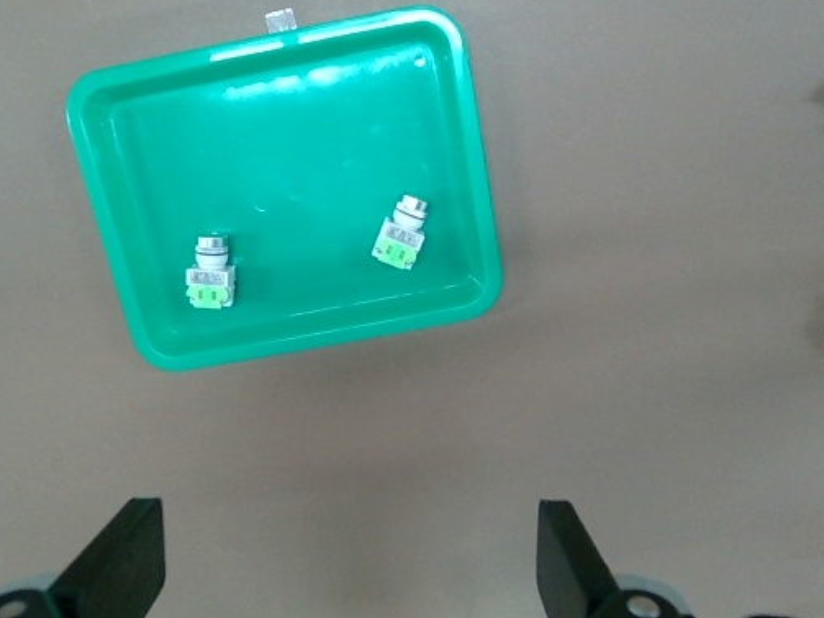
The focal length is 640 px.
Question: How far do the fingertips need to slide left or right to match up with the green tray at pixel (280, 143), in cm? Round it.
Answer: Left: 9 cm

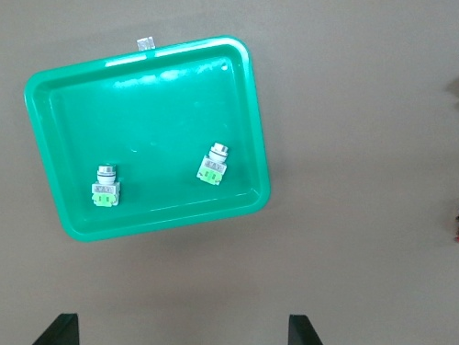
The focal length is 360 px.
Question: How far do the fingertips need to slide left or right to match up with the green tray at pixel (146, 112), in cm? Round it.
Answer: Left: 8 cm

